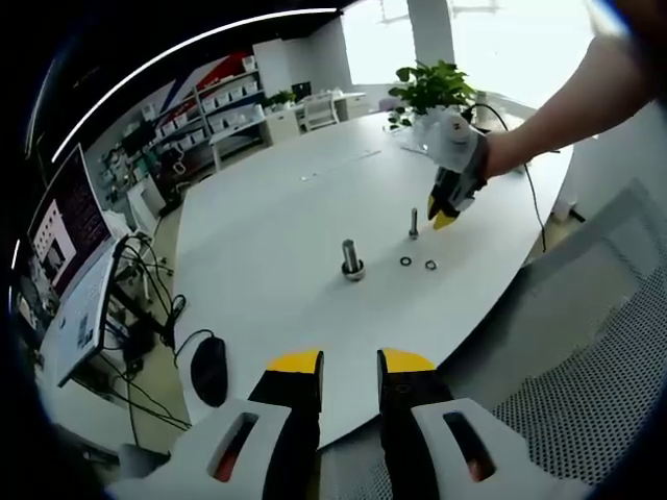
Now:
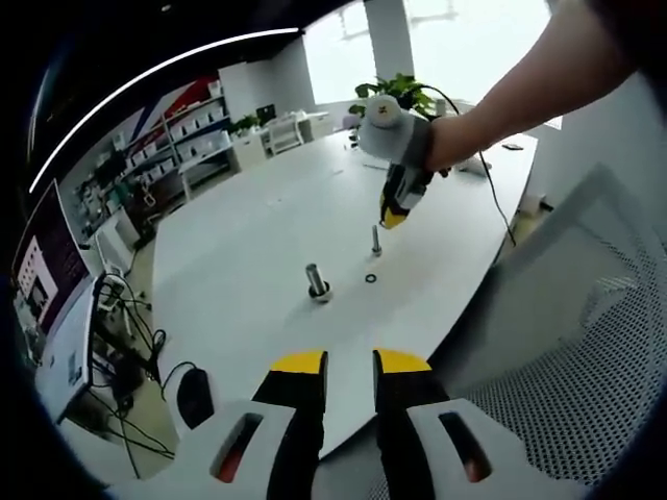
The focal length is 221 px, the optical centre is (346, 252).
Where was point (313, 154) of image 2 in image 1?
[349, 134]
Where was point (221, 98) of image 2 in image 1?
[255, 73]
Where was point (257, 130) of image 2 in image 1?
[292, 106]
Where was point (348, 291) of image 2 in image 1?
[382, 271]
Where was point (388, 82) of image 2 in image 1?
[429, 68]
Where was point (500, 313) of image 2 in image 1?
[528, 313]
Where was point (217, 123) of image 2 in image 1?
[250, 97]
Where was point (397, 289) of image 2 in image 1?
[431, 275]
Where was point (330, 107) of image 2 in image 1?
[368, 89]
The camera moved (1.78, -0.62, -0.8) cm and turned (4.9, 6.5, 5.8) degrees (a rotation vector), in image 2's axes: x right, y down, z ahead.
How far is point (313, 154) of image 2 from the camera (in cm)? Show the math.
In image 1: (349, 134)
Lens distortion: too large to triangulate
Estimated depth ≈ 100.7 cm
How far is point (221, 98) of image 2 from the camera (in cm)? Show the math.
In image 1: (255, 73)
Lens distortion: too large to triangulate
Estimated depth ≈ 376.4 cm
